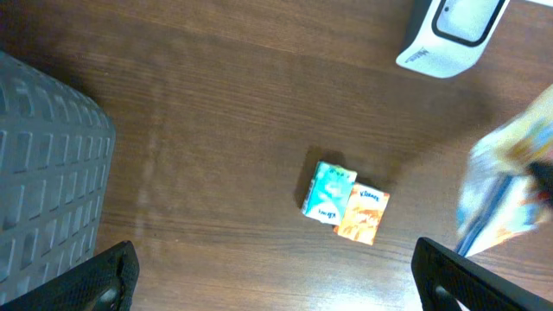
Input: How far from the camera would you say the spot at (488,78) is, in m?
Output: around 0.416 metres
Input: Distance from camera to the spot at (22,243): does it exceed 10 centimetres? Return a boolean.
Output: true
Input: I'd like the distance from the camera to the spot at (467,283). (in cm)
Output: around 6.8 centimetres
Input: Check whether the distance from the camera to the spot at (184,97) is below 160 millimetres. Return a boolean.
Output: false
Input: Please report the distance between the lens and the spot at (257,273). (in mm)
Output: around 394 millimetres
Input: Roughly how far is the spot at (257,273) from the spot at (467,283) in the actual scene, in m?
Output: around 0.360 metres
